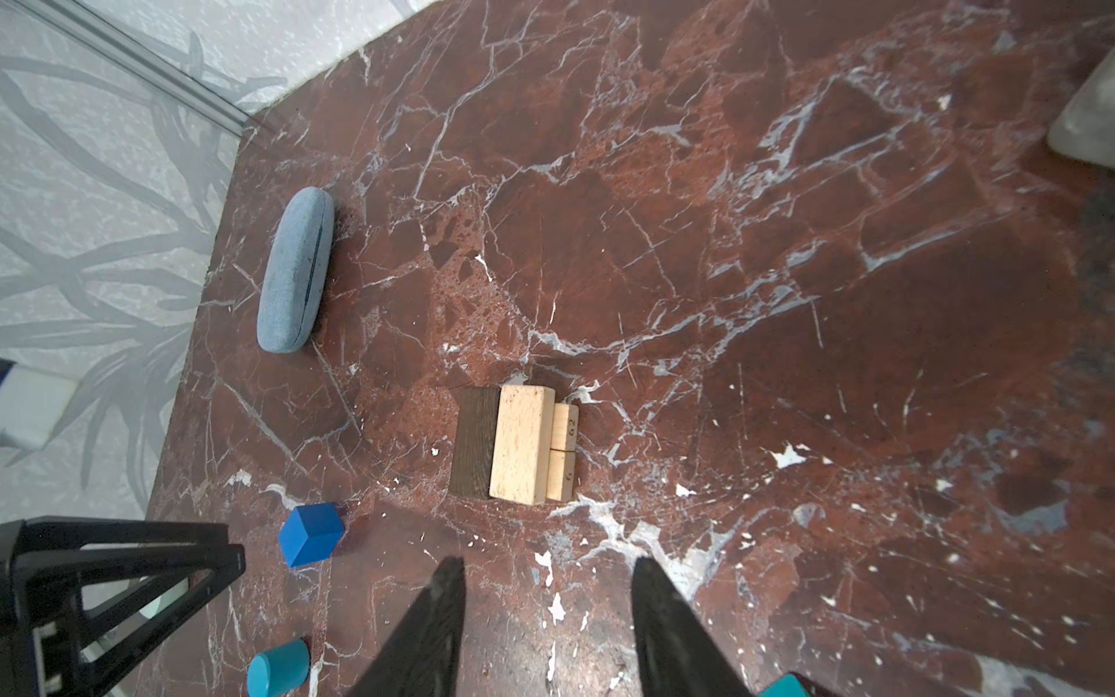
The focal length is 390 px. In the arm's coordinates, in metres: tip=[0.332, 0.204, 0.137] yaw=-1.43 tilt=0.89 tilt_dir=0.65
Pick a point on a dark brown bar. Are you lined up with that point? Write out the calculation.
Dark brown bar: at (475, 449)
Spot straight below the gripper: (668, 519)
Offset right in the image ≈ -0.102 m
Offset up in the image ≈ 0.035 m
Image right, in the arm's axes = (cos(yaw), sin(yaw)) = (cos(-1.43), sin(-1.43)) = (0.140, -0.990)
Image up, in the arm's axes = (-sin(yaw), cos(yaw)) = (0.990, 0.140)
Move = offset right × image right + offset up × image up = -0.102 × (0.140, -0.990) + 0.035 × (0.990, 0.140) = (0.020, 0.106) m
Goal = tip + move = (0.332, 0.204) + (0.020, 0.106) = (0.352, 0.310) m
Distance to move = √(0.020² + 0.106²) = 0.108 m
Lined up (within 0.02 m)? 0.108 ≥ 0.02, so no
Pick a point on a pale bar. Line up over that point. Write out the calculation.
Pale bar: at (521, 443)
Spot straight below the gripper: (668, 519)
Offset right in the image ≈ -0.070 m
Offset up in the image ≈ 0.036 m
Image right, in the arm's axes = (cos(yaw), sin(yaw)) = (cos(-1.43), sin(-1.43)) = (0.140, -0.990)
Image up, in the arm's axes = (-sin(yaw), cos(yaw)) = (0.990, 0.140)
Move = offset right × image right + offset up × image up = -0.070 × (0.140, -0.990) + 0.036 × (0.990, 0.140) = (0.026, 0.074) m
Goal = tip + move = (0.332, 0.204) + (0.026, 0.074) = (0.358, 0.278) m
Distance to move = √(0.026² + 0.074²) = 0.078 m
Lined up before moving (within 0.02 m)? 0.078 ≥ 0.02, so no
